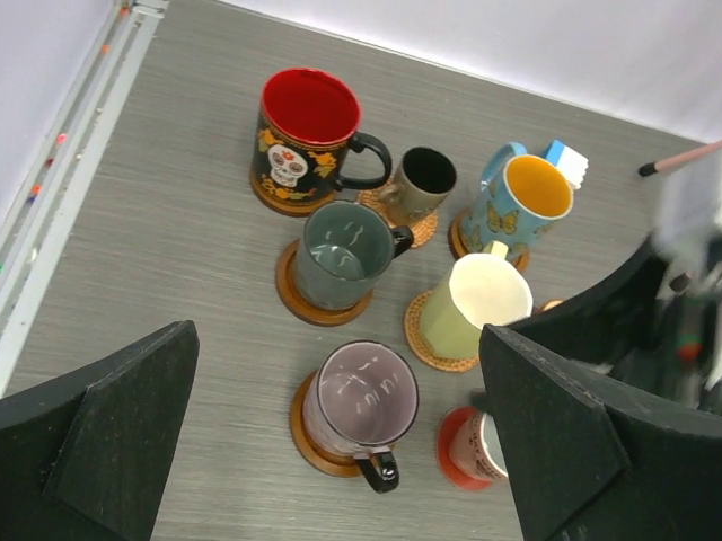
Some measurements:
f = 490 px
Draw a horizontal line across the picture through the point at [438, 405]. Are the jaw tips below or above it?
Above.

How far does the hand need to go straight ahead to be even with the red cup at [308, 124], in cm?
40 centimetres.

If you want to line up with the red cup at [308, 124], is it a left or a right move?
Left.

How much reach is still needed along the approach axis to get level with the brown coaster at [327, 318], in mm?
212 millimetres.

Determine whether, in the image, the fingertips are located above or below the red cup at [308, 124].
Below.

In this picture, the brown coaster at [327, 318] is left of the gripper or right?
Left.

